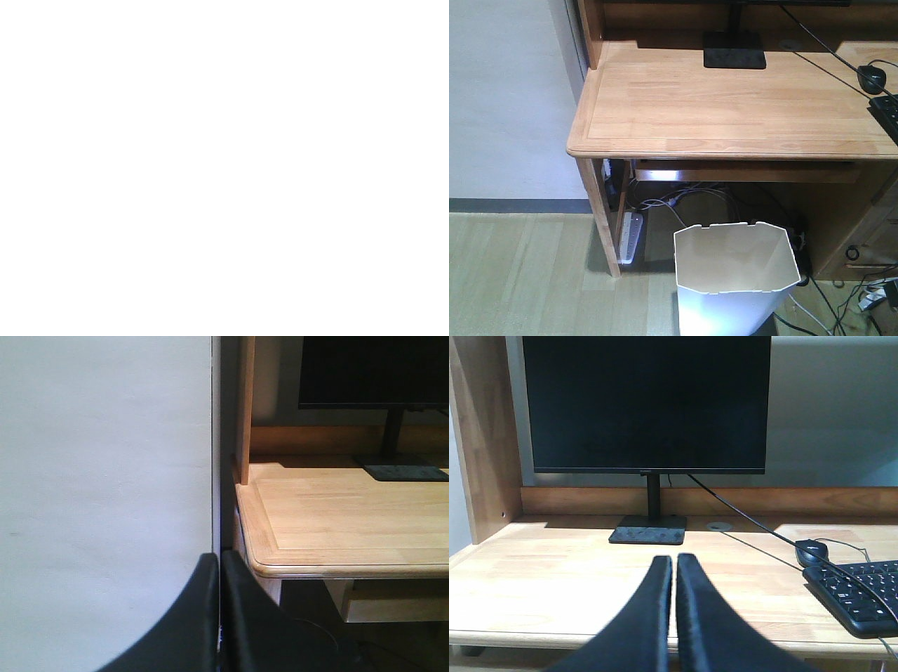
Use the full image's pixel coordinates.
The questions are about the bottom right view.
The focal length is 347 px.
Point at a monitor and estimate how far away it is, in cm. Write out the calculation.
Pixel: (646, 406)
Edges: (531, 440), (765, 440)
Apparent span = 765 - 531 = 234 px
Actual span ≈ 52.3 cm
Depth = focal length × actual span / apparent span = 347 × 52.3 / 234 = 77.6 cm
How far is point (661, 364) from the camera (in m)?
0.744
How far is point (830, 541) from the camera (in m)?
0.802
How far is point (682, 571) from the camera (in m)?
0.101
